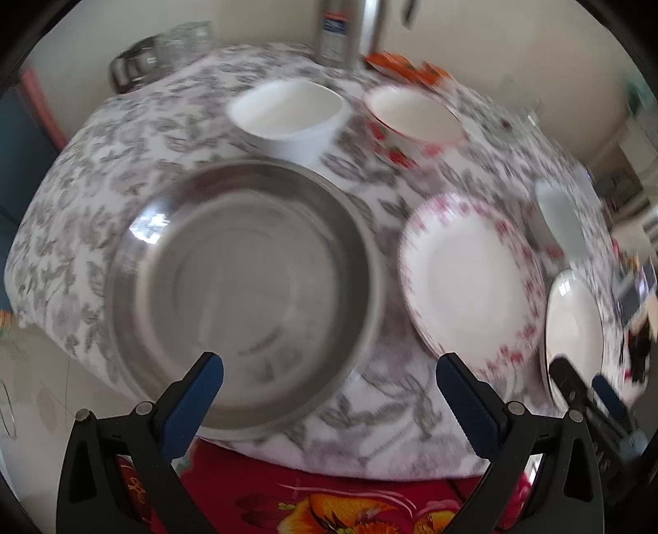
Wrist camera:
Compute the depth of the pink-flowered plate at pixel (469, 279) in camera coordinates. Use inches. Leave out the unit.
8.7
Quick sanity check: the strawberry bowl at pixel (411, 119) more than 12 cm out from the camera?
Yes.
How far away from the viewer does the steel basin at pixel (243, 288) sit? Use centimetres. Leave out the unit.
20.4
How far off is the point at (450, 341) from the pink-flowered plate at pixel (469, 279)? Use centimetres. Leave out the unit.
6.7
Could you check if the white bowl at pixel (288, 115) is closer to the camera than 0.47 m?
Yes.
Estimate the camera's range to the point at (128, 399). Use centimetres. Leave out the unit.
16.0
